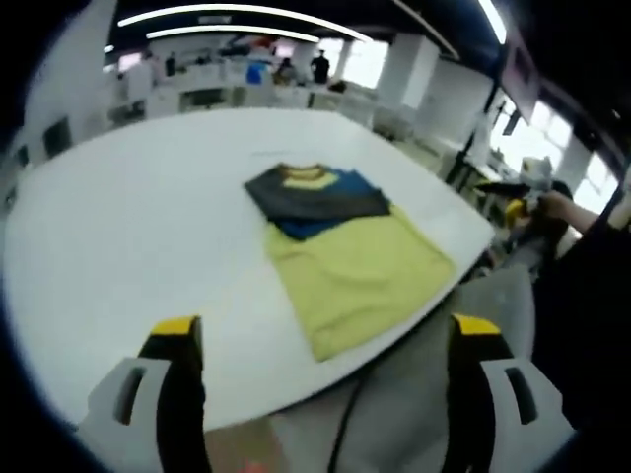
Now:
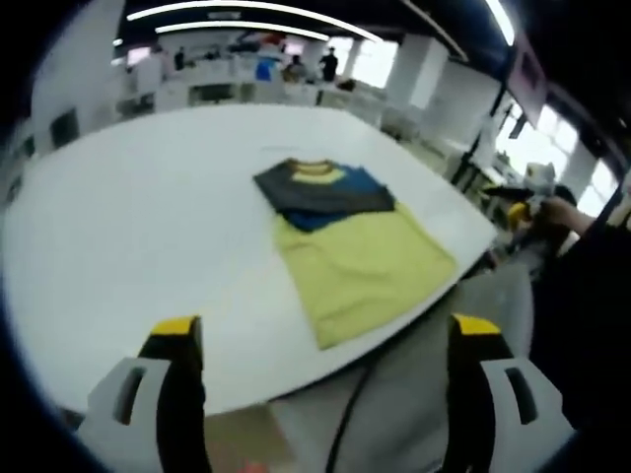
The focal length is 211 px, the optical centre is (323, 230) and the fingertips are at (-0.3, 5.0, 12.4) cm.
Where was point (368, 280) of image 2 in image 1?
[363, 288]
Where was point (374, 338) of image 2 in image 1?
[371, 349]
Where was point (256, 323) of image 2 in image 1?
[251, 335]
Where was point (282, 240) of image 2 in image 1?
[274, 250]
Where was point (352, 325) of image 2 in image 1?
[349, 336]
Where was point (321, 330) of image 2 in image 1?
[318, 342]
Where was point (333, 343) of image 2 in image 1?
[330, 355]
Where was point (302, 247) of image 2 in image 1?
[294, 256]
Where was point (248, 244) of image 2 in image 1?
[240, 254]
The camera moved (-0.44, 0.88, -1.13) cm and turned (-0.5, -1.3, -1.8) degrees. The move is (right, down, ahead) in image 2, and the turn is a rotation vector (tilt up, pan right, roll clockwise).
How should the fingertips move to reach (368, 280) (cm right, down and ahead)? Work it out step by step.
Same point in image 1: (363, 288)
Lens distortion: small
Without the rotation = (363, 288) rotated by (0.5, 1.3, 1.8) degrees = (366, 288)
Disparity in y = 288 − 280 = 8 px, too small to triangulate
Depth ≈ 33.2 cm
Right of the camera ≈ 7.3 cm
Down from the camera ≈ 8.1 cm
From the fingertips = (right, down, depth) − fingertips = (7.3, 8.1, 33.2) − (-0.3, 5.0, 12.4) = (7.6, 3.1, 20.8) cm
Between the fingers? no
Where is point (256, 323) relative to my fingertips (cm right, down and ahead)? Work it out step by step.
Same point in image 1: (251, 335)
Lens distortion: too large to triangulate
Depth ≈ 23.9 cm
Right of the camera ≈ -8.5 cm
Down from the camera ≈ 11.8 cm
From the fingertips = (right, down, depth) − fingertips = (-8.5, 11.8, 23.9) − (-0.3, 5.0, 12.4) = (-8.2, 6.8, 11.5) cm
Between the fingers? no
